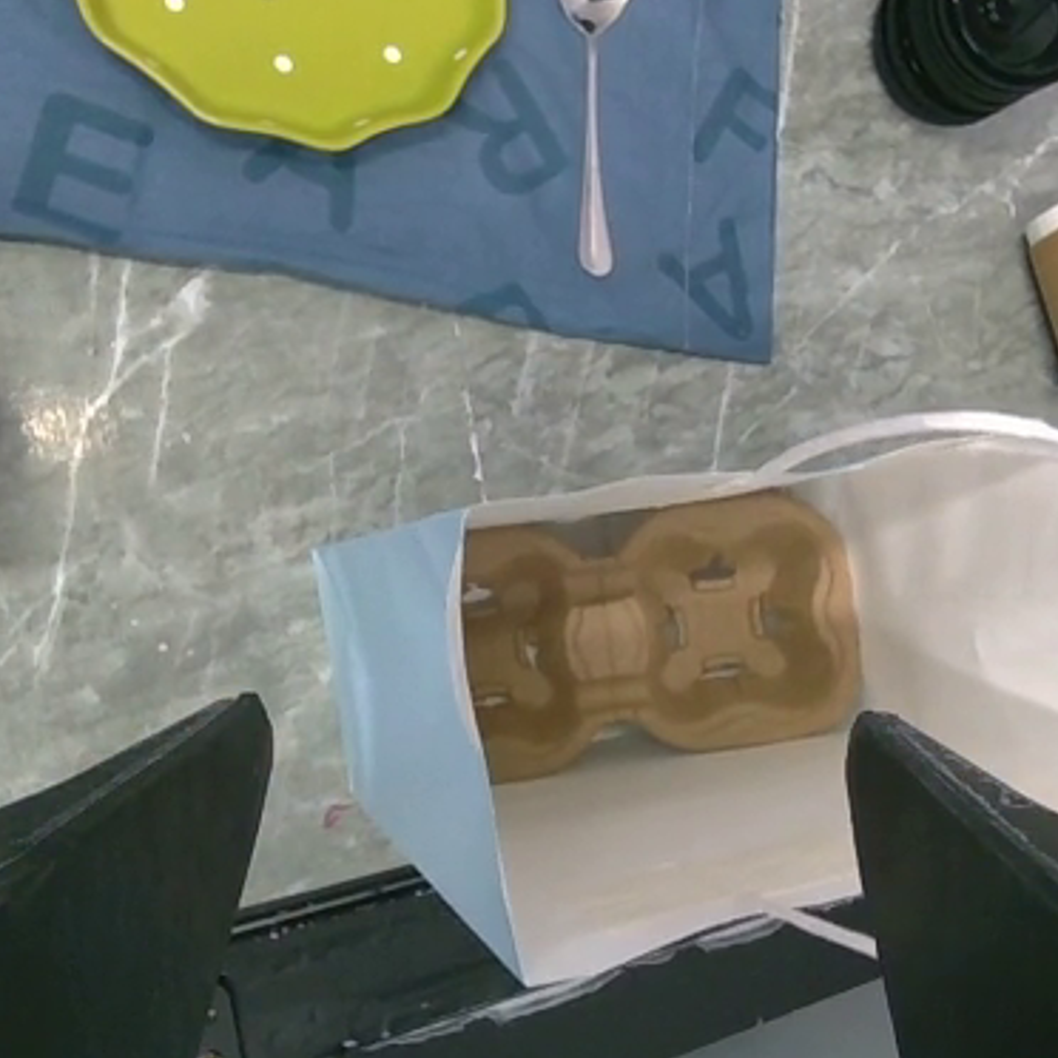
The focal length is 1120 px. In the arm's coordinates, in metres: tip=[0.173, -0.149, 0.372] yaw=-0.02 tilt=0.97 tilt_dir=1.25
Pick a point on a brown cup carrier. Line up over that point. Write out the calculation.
Brown cup carrier: at (706, 638)
Where the gripper would land: (253, 655)
Offset right in the picture ≈ 0.185 m
Offset up in the picture ≈ 0.009 m
Picture right, in the arm's axes = (cos(yaw), sin(yaw)) = (cos(-0.02), sin(-0.02)) = (1.000, -0.020)
Picture up, in the arm's axes = (-sin(yaw), cos(yaw)) = (0.020, 1.000)
Move = offset right × picture right + offset up × picture up = 0.185 × (1.000, -0.020) + 0.009 × (0.020, 1.000) = (0.185, 0.005) m
Goal = tip + move = (0.173, -0.149) + (0.185, 0.005) = (0.358, -0.144) m
Distance to move = √(0.185² + 0.005²) = 0.185 m
Already lined up (within 0.02 m)? 0.185 ≥ 0.02, so no
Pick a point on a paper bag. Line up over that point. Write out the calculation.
Paper bag: at (1005, 538)
Where the gripper would land: (253, 655)
Offset right in the picture ≈ 0.220 m
Offset up in the picture ≈ 0.044 m
Picture right, in the arm's axes = (cos(yaw), sin(yaw)) = (cos(-0.02), sin(-0.02)) = (1.000, -0.020)
Picture up, in the arm's axes = (-sin(yaw), cos(yaw)) = (0.020, 1.000)
Move = offset right × picture right + offset up × picture up = 0.220 × (1.000, -0.020) + 0.044 × (0.020, 1.000) = (0.221, 0.040) m
Goal = tip + move = (0.173, -0.149) + (0.221, 0.040) = (0.394, -0.109) m
Distance to move = √(0.221² + 0.040²) = 0.225 m
Already lined up (within 0.02 m)? 0.225 ≥ 0.02, so no
